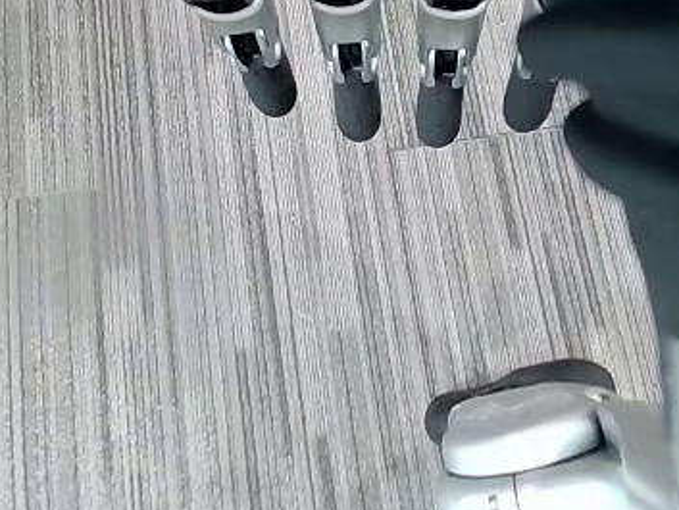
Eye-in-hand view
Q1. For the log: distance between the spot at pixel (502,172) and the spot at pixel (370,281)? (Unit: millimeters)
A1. 176 millimeters.

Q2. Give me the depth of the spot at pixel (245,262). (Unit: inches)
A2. 23.3 inches.

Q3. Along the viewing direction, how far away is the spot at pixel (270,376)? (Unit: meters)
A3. 0.574 meters.

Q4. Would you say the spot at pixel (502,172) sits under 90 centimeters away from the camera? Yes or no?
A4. Yes.

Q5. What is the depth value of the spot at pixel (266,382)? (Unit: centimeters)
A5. 57.3 centimeters.

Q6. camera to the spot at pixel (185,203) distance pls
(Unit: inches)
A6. 23.8 inches.

